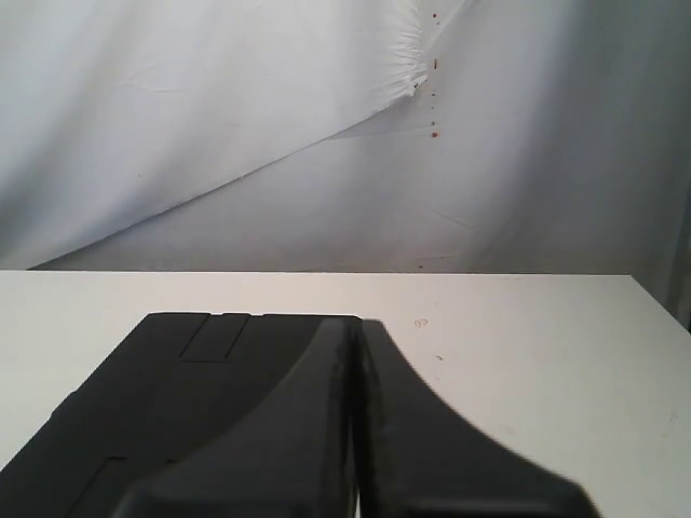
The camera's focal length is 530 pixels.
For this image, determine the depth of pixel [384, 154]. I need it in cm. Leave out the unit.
89.6
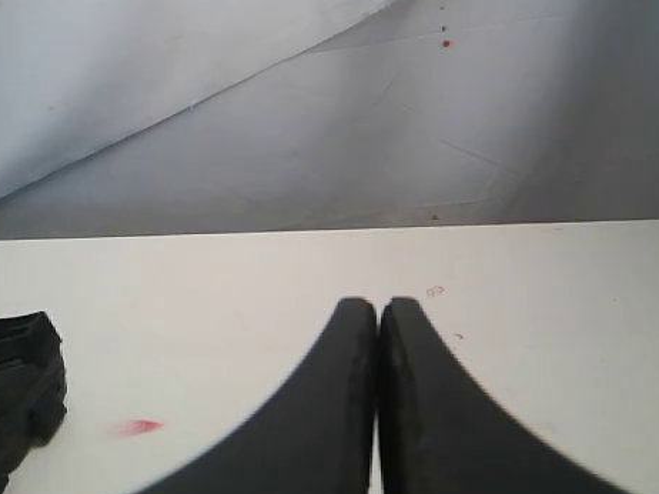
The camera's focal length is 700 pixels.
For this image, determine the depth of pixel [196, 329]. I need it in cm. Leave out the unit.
56.6
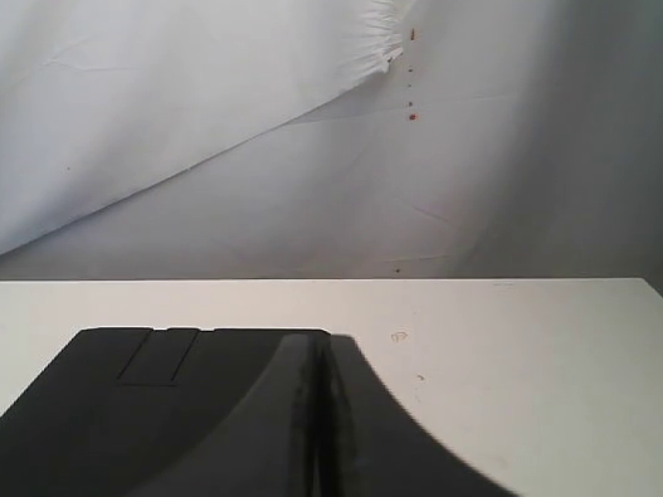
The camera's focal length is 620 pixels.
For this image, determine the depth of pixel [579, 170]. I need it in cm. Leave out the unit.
90.6
